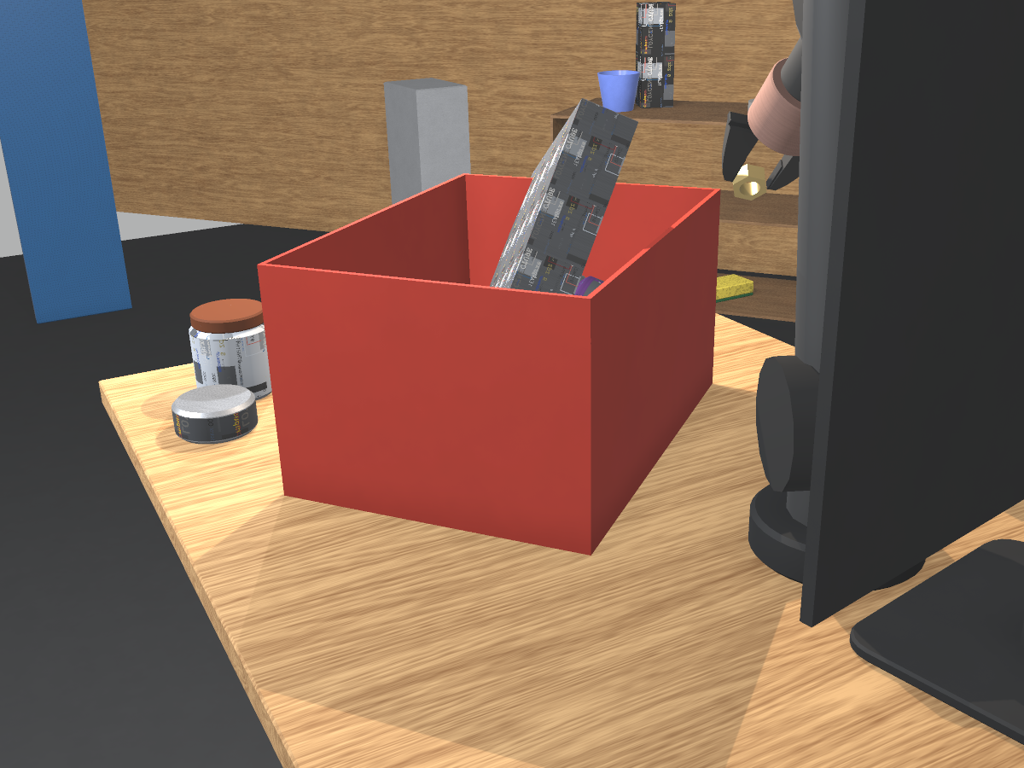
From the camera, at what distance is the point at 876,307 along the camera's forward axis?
1.766 ft

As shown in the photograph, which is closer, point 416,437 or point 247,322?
point 416,437

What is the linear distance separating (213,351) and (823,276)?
67.5 cm

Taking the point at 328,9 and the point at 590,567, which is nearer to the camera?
the point at 590,567

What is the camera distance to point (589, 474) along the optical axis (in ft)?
2.90

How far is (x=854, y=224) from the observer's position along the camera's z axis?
0.51m

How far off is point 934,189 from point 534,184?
676 mm

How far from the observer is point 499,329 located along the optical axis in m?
0.87

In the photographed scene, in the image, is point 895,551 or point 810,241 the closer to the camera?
point 895,551

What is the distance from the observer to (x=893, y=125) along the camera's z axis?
1.658 ft

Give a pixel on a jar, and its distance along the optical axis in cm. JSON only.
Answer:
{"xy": [230, 345], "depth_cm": 120.0}

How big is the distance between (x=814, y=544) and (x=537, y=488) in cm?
36.7

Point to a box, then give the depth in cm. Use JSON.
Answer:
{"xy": [566, 202], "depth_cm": 100.5}

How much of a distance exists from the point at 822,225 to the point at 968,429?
227 mm

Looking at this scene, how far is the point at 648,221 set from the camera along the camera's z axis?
120.7cm

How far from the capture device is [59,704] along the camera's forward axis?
2.08 meters

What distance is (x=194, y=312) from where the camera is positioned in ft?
4.01

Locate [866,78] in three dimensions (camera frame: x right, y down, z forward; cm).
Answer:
(15.4, -13.3, 48.3)

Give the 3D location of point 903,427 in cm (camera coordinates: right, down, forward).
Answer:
(20.6, 2.3, 58.6)
